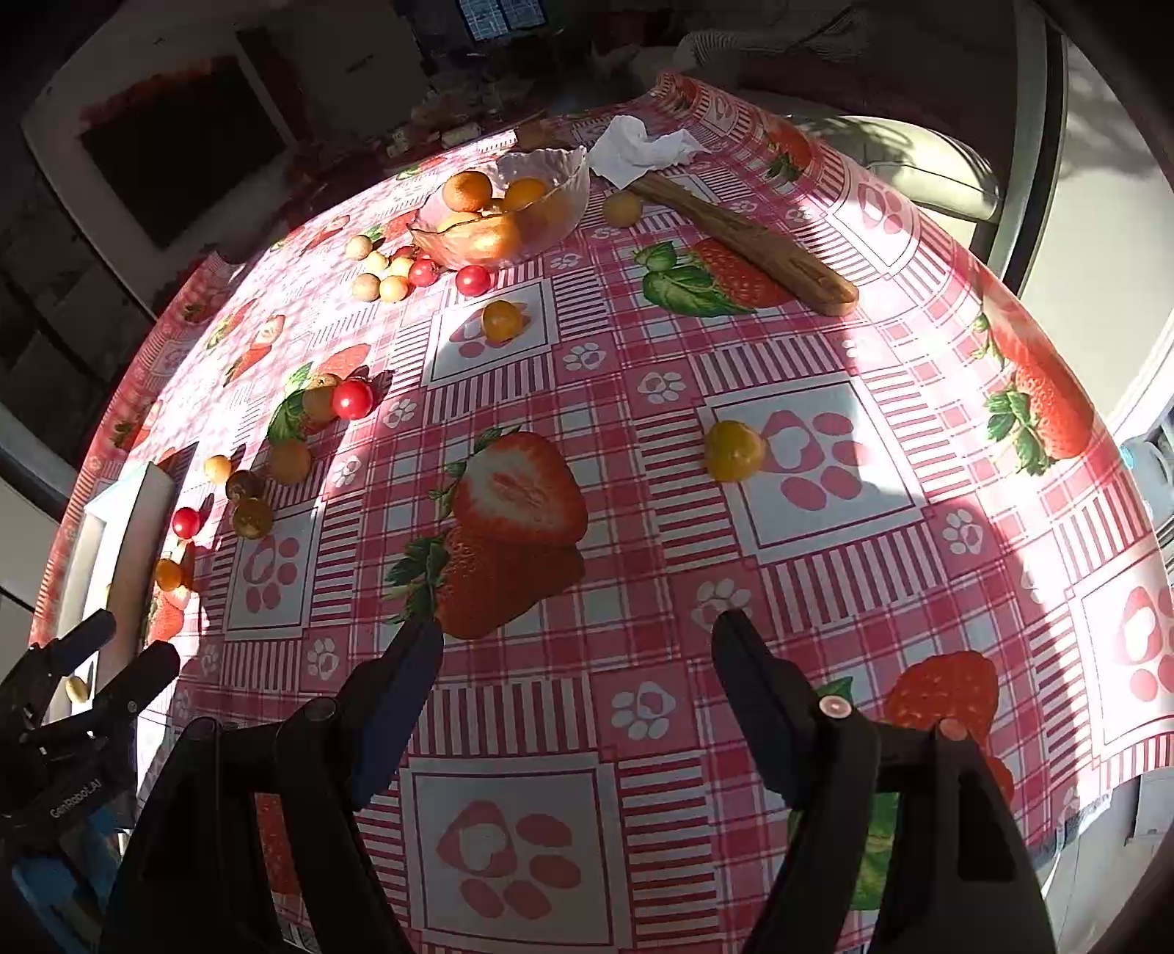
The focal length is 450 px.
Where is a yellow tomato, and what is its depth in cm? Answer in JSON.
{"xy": [735, 452], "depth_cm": 14.4}
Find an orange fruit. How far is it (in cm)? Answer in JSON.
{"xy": [467, 190], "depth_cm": 25.1}
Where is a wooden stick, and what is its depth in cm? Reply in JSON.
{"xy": [789, 263], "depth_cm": 18.9}
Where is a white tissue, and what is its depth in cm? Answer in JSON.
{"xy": [621, 153], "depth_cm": 26.9}
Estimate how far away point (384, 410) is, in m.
0.218
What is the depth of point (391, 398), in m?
0.222
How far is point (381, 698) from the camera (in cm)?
7.5
